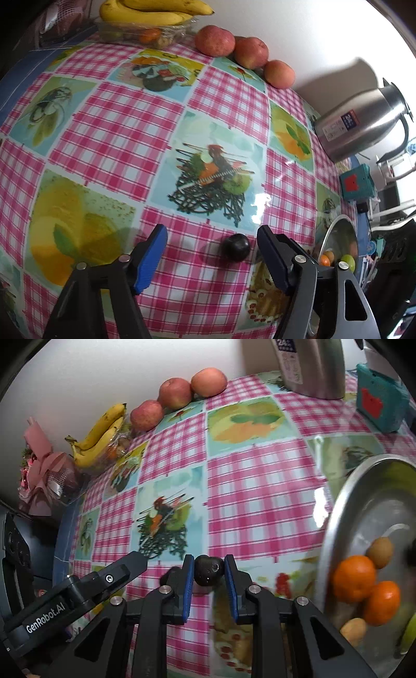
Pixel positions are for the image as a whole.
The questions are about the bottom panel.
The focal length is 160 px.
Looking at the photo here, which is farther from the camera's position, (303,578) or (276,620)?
(303,578)

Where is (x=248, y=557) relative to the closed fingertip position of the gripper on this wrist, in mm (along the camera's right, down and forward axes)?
(34, -4, 0)

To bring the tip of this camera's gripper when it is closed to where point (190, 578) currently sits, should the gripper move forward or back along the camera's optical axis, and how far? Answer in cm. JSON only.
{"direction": "back", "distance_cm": 3.6}

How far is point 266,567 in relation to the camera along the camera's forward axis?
0.120m

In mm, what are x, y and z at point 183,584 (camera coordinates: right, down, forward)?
(-13, 37, 83)

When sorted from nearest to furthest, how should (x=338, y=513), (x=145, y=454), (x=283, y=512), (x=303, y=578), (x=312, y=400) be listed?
1. (x=338, y=513)
2. (x=303, y=578)
3. (x=283, y=512)
4. (x=312, y=400)
5. (x=145, y=454)

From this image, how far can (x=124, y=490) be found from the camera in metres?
0.250

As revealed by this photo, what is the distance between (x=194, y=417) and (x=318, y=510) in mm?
242

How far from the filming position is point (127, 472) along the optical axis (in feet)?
0.875

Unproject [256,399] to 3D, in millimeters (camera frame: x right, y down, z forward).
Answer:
(78, -190, 195)

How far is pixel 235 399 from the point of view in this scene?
0.214 m

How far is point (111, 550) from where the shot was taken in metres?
0.215

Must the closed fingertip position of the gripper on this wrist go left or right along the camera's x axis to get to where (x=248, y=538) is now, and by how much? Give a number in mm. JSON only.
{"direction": "right", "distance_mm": 35}

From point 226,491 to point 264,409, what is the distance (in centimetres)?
14.5

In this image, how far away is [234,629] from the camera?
0.112 metres

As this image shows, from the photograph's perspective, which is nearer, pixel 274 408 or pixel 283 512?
pixel 283 512

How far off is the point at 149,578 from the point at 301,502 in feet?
0.585

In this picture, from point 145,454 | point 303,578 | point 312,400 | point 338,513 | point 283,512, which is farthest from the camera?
point 145,454

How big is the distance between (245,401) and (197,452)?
0.415ft

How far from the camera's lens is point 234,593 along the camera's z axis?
0.250 ft

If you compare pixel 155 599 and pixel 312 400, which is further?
pixel 312 400

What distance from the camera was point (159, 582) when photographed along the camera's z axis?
0.160 m

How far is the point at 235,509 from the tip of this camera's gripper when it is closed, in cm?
5.6

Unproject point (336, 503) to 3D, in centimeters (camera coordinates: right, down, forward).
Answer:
(8.8, -1.0, 8.2)

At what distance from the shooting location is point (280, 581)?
0.111 m

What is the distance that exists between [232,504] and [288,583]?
0.291ft

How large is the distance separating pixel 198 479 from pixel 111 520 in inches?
6.87
